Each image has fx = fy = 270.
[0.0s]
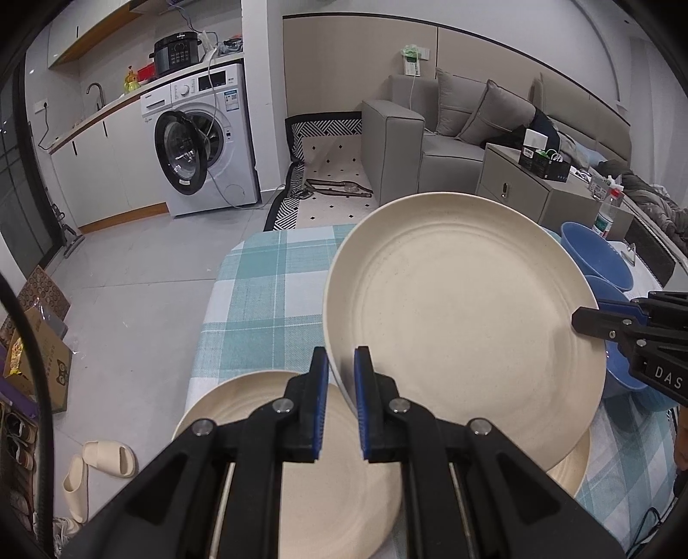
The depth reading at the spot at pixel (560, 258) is 0.5 ft.
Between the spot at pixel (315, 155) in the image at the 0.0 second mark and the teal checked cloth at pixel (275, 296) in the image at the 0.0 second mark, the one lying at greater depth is the spot at pixel (315, 155) in the image at the 0.0 second mark.
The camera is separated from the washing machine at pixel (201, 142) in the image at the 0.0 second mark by 3.1 ft.
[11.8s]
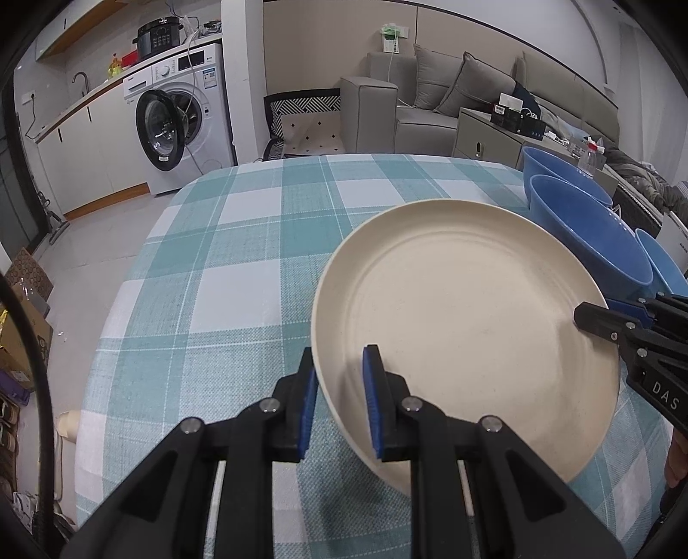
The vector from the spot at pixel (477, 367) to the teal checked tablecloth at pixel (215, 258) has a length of 0.8 ft.
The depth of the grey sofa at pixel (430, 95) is 4.2 ft.
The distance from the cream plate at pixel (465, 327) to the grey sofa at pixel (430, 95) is 5.7 ft.
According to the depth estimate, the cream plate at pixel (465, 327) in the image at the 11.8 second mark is 0.5 ft from the camera.
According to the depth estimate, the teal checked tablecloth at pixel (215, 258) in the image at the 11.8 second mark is 0.8 ft from the camera.
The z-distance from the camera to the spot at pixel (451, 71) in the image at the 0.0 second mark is 4.2 ft.
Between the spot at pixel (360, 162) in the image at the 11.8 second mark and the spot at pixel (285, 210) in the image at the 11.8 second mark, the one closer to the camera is the spot at pixel (285, 210) in the image at the 11.8 second mark.
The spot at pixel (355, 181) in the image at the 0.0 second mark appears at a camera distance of 5.3 ft.
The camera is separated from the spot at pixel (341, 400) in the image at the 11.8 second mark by 0.4 ft.
